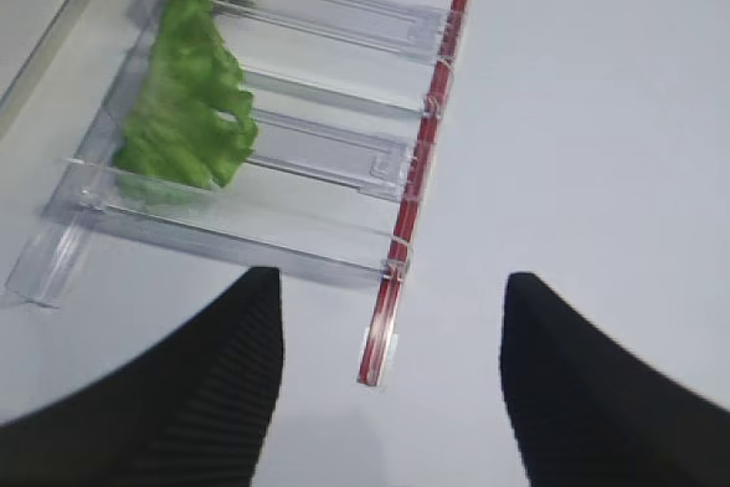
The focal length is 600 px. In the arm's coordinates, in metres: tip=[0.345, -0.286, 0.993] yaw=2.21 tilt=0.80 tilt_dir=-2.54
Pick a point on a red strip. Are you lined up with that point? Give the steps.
Red strip: pixel (376, 349)
Going straight down, the gripper lands at: (380, 390)
Error right in the picture ≈ -0.002 m
Error up in the picture ≈ 0.019 m
Picture right, in the arm's axes = (cos(yaw), sin(yaw)) = (cos(2.21), sin(2.21)) = (-0.597, 0.803)
Picture up, in the arm's axes = (-sin(yaw), cos(yaw)) = (-0.803, -0.597)
Move = error right × picture right + error up × picture up = -0.002 × (-0.597, 0.803) + 0.019 × (-0.803, -0.597) = (-0.014, -0.013) m
Target = tip + move = (0.345, -0.286) + (-0.014, -0.013) = (0.331, -0.299) m
Length of the move = √((-0.014)² + (-0.013)²) = 0.019 m
Lined up (within 0.02 m)? 0.019 < 0.02, so yes
